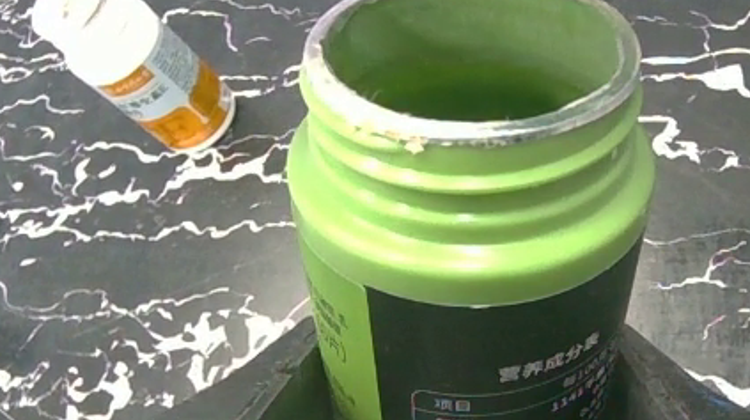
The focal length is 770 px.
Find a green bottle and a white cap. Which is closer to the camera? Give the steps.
Green bottle: at (474, 259), depth ≈ 8.6 cm
White cap: at (73, 2), depth ≈ 35.3 cm
Comparison: 8.6 < 35.3
Answer: green bottle
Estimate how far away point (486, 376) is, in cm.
9.8
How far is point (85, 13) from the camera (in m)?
0.354
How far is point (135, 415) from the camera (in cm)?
38.4
